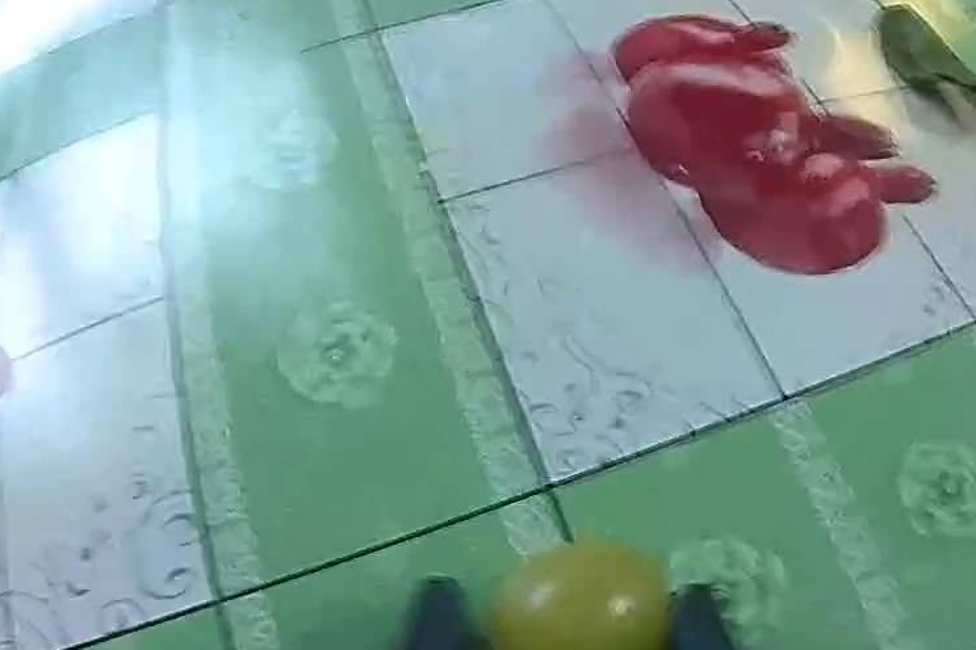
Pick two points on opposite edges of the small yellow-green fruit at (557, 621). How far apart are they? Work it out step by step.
Physical size ≈ 2.5 cm
Opposite edges: (491, 621), (667, 621)
Apparent size = 667 − 491 = 176 px
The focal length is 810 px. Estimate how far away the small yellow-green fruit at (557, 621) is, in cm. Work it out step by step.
Depth = focal length × physical size / apparent size = 810 × 2.5 / 176 = 11.5 cm
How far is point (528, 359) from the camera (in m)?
0.150
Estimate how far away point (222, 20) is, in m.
0.201
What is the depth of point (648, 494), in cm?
13.9
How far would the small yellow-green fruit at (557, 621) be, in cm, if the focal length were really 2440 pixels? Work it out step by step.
Depth = focal length × physical size / apparent size = 2440 × 2.5 / 176 = 34.7 cm
